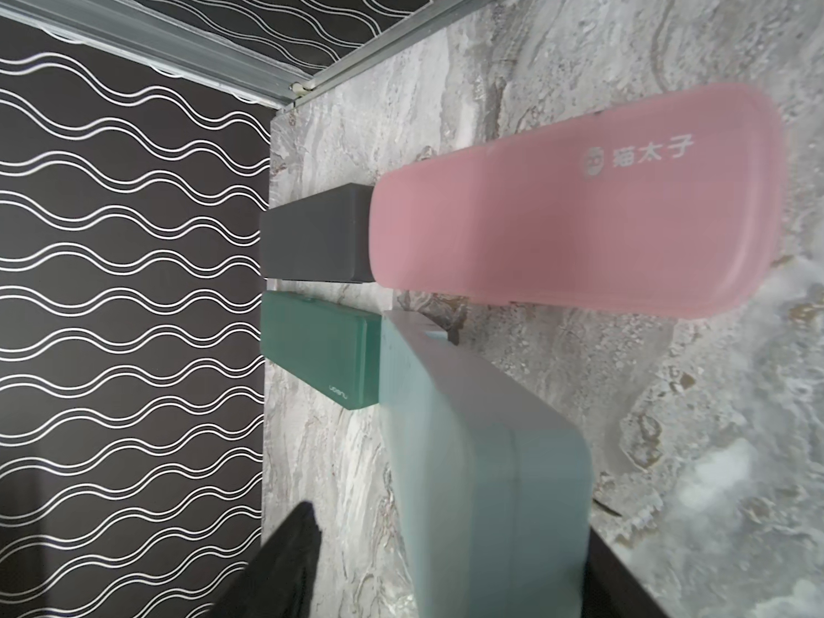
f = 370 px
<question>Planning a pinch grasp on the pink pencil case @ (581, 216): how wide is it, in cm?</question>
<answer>7.7 centimetres</answer>
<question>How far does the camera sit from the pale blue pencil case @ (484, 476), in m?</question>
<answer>0.063 metres</answer>
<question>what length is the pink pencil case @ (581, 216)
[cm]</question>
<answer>21.3 centimetres</answer>
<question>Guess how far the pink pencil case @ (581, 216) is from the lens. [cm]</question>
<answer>15.4 centimetres</answer>
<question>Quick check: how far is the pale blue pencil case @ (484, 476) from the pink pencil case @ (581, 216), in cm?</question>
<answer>12.3 centimetres</answer>
